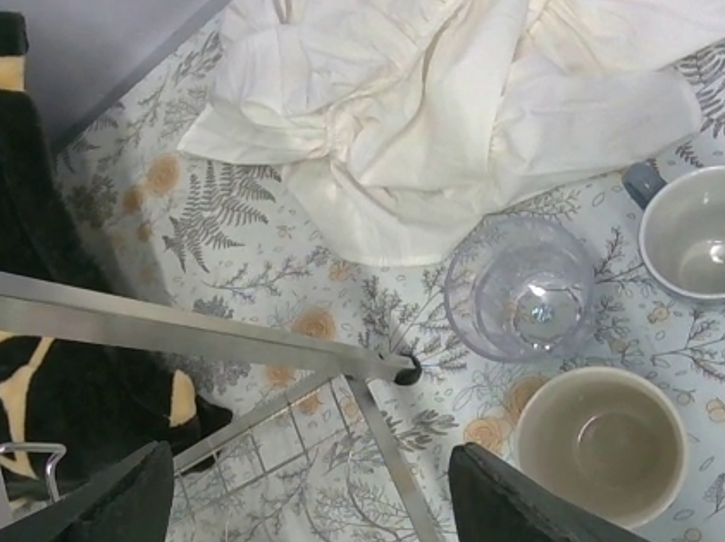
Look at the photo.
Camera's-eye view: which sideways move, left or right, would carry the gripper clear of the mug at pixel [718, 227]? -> left
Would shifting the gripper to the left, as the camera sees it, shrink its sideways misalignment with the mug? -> no
